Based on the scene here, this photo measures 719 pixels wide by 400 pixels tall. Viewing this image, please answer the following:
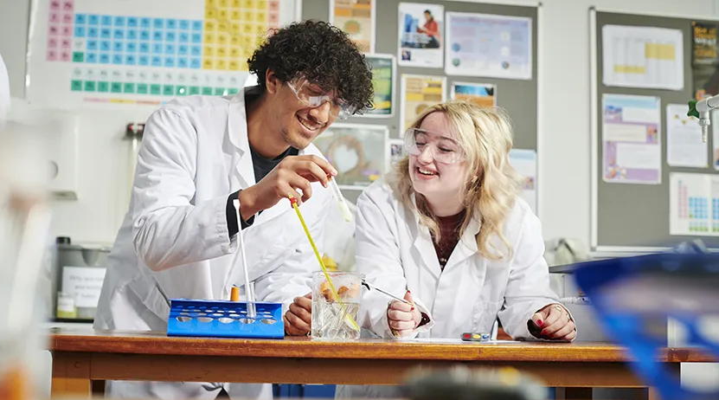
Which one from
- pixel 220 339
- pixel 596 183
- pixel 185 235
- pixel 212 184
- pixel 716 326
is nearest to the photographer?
pixel 716 326

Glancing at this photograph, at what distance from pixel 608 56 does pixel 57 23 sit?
2611mm

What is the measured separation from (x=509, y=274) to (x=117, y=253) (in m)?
1.06

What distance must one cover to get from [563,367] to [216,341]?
2.19 feet

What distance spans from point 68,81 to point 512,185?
2.11 metres

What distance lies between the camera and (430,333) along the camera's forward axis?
2033 mm

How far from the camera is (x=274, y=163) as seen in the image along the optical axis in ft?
6.97

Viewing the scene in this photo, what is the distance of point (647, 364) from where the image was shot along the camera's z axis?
0.45 m

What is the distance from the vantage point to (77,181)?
327 centimetres

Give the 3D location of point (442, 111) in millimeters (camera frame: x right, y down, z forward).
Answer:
(241, -258, 2184)

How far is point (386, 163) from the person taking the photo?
350 centimetres

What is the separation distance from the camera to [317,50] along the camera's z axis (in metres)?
1.93

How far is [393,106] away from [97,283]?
1537mm

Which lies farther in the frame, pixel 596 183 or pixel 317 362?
pixel 596 183

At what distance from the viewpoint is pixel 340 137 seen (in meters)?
3.47

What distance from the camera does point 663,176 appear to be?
12.2ft

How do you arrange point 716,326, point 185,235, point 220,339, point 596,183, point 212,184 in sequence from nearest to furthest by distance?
1. point 716,326
2. point 220,339
3. point 185,235
4. point 212,184
5. point 596,183

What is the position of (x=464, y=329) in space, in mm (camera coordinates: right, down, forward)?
(278, 343, 1999)

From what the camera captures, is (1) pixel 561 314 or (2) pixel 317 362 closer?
(2) pixel 317 362

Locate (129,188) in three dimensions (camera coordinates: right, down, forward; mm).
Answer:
(-1014, -51, 3295)

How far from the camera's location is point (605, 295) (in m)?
0.47

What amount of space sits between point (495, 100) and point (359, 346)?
248 centimetres

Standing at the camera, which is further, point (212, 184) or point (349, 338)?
point (212, 184)
